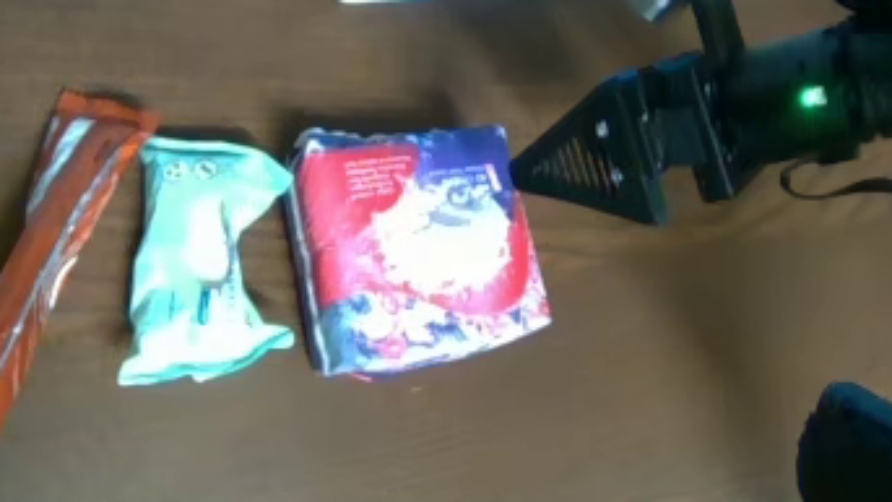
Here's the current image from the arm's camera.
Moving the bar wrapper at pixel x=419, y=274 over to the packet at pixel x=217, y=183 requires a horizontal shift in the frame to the left.
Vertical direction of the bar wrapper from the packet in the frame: down
